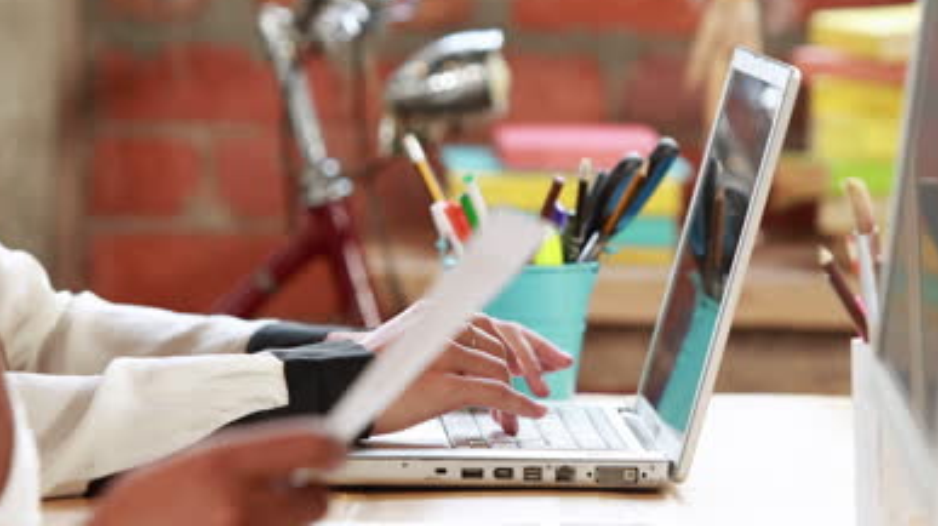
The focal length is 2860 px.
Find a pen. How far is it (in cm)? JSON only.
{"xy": [864, 241], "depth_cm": 201.7}
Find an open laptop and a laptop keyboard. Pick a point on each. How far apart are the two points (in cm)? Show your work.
Open laptop: pixel (672, 350), depth ≈ 220.2 cm
Laptop keyboard: pixel (536, 430), depth ≈ 214.7 cm
Gap across the image ≈ 12.0 cm
Depth gap = 220.2 − 214.7 = 5.5 cm
Straight-line distance = √(gap across the image² + depth gap²) = √(12.0² + 5.5²) = 13.2 cm
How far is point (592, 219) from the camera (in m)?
2.381
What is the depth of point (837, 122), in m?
3.270
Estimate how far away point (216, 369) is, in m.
2.022
